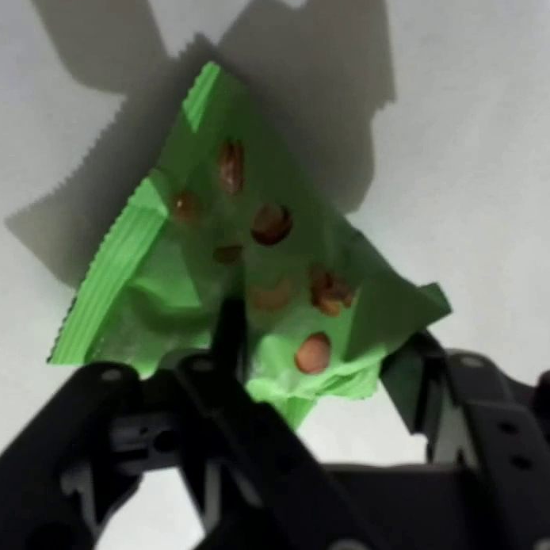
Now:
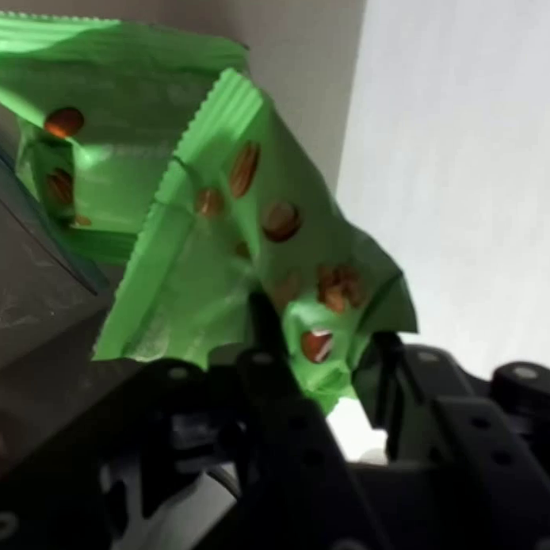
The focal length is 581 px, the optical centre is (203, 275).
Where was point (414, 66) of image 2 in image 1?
out of view
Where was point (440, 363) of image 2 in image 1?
on the gripper
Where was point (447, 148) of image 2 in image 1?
out of view
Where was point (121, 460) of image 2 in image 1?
on the gripper
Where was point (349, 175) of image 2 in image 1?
out of view
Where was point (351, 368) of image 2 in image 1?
on the gripper
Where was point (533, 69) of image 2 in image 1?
out of view
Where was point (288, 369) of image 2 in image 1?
on the gripper
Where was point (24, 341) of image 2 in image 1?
out of view
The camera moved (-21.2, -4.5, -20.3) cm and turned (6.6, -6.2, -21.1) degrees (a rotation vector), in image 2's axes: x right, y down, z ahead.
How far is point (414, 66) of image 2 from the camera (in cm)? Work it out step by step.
Match in image 1: out of view, so can't triangulate
Depth by eye ≈ 30.0 cm
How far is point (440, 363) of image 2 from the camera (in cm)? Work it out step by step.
Match in image 1: it moves with the camera, so can't triangulate
Depth by eye ≈ 12.7 cm
